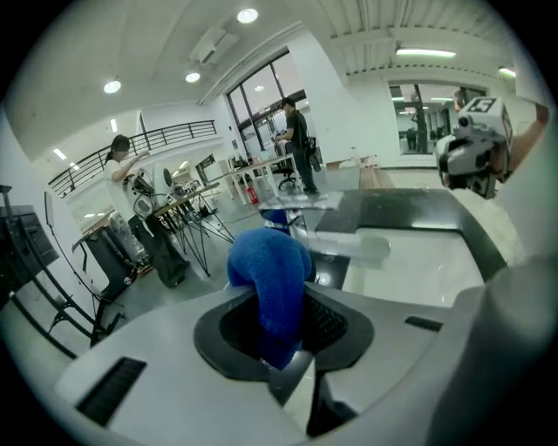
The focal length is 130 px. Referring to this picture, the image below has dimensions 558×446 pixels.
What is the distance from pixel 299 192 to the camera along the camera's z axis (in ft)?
8.33

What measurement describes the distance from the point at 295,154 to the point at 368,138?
2925 millimetres

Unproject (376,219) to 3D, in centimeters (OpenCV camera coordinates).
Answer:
(28.3, 0.5, 33.1)

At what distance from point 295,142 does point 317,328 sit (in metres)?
2.02

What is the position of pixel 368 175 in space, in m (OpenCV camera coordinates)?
(2.055, -0.983, 2.603)

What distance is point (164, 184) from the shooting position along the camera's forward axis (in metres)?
0.90

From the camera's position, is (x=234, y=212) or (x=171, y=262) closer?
(x=171, y=262)

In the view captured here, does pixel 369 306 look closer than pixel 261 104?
Yes

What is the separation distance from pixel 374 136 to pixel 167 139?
689.0cm

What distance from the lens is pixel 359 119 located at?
111.83 inches

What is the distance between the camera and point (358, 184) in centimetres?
223.4

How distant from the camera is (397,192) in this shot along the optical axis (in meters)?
0.41

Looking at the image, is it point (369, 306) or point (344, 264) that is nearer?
point (369, 306)

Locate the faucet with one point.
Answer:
[300,201]

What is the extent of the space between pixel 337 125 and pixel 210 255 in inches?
177.03

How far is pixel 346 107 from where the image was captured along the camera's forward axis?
2823 millimetres

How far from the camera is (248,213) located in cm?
229.0

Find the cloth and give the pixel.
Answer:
[272,277]

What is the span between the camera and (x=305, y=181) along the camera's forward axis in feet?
6.74
